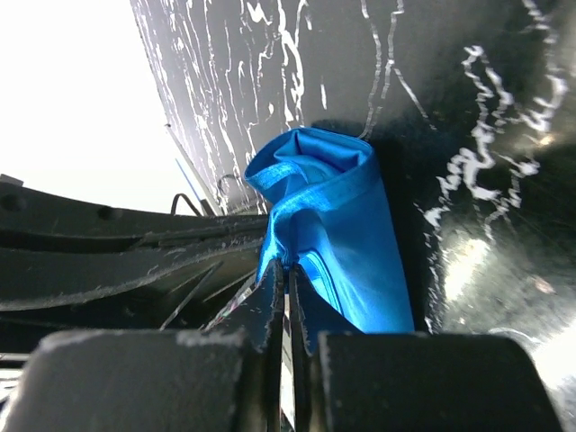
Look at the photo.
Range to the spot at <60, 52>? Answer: 0.518 meters.
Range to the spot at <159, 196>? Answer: 0.814 meters.
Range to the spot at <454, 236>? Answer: 0.112 meters.
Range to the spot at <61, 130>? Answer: 0.599 meters.
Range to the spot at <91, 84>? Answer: 0.569 meters.
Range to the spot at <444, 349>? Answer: 0.032 meters.
